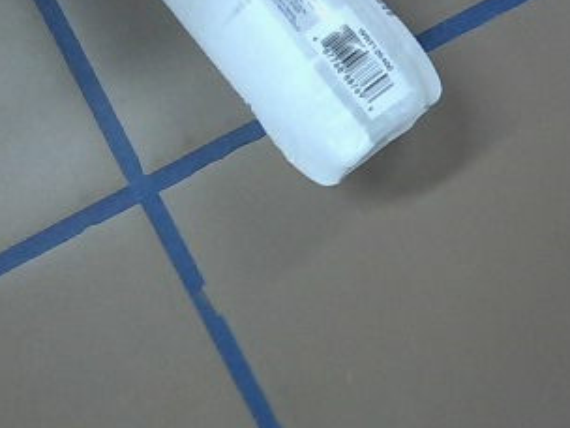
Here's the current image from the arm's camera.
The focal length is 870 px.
From where the camera sits, does point (567, 130) lie nearer than point (334, 42)? (Y/N)

N

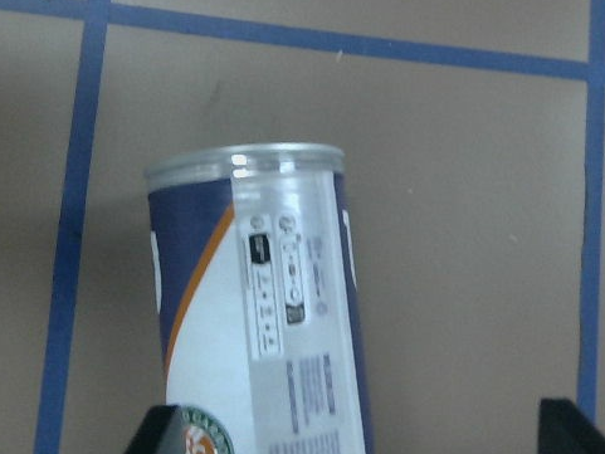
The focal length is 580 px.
From where the camera sits, does point (162, 301) lie nearer than point (19, 250)? (Y/N)

Y

